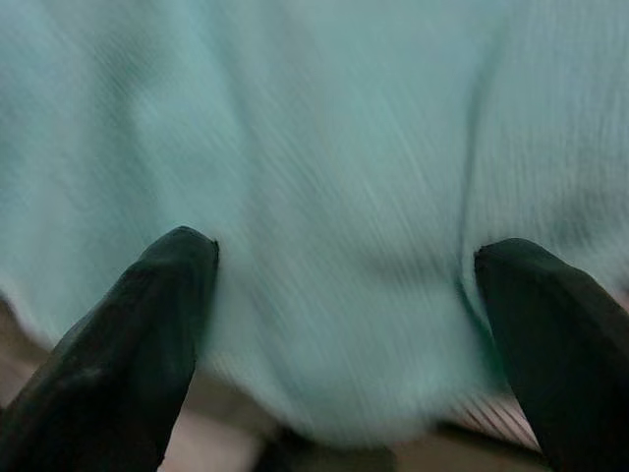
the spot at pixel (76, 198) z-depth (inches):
3.8
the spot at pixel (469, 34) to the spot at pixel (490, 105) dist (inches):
0.7
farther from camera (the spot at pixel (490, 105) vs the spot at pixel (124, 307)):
spot at pixel (490, 105)
